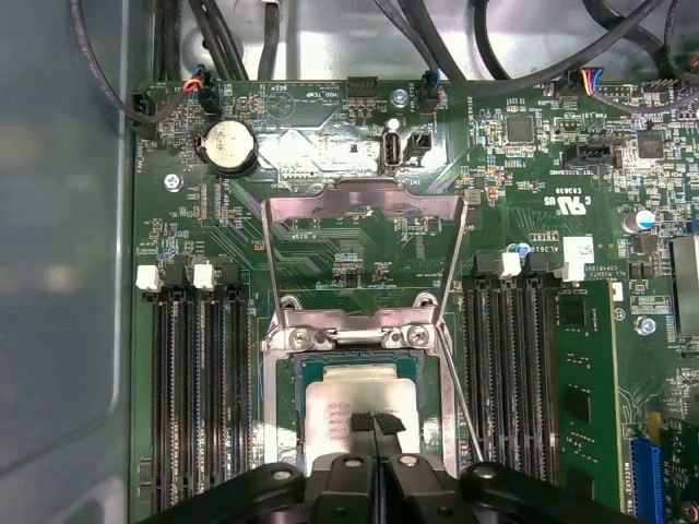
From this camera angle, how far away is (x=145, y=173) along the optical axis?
0.18m

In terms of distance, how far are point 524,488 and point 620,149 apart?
0.518 ft

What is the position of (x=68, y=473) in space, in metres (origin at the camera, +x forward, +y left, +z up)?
(0.133, 0.087, -0.064)

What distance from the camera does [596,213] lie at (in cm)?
18.4

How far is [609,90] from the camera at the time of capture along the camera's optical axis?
18.9cm

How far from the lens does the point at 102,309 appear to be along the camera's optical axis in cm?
15.5

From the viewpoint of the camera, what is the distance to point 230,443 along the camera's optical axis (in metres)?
0.17

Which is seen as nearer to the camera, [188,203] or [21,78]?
[21,78]

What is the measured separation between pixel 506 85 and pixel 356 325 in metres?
0.12

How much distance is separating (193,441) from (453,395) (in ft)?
0.34

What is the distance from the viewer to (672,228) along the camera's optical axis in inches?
7.27

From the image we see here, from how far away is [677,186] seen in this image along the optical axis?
0.611 feet

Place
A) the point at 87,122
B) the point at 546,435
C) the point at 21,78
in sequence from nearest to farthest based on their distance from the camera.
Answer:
the point at 21,78 → the point at 87,122 → the point at 546,435

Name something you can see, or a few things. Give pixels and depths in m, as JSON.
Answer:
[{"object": "coin battery", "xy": [226, 141], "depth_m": 0.174}, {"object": "silvery cpu", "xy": [333, 399], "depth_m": 0.165}, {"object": "green memory stick", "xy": [578, 371], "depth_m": 0.159}, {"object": "cpu cover", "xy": [360, 201], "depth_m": 0.179}]

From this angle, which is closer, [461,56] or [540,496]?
[540,496]

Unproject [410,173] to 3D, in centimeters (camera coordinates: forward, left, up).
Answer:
(18.2, -2.7, 3.9)

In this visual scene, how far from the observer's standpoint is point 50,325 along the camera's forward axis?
0.13 metres

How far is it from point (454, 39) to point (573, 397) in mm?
164
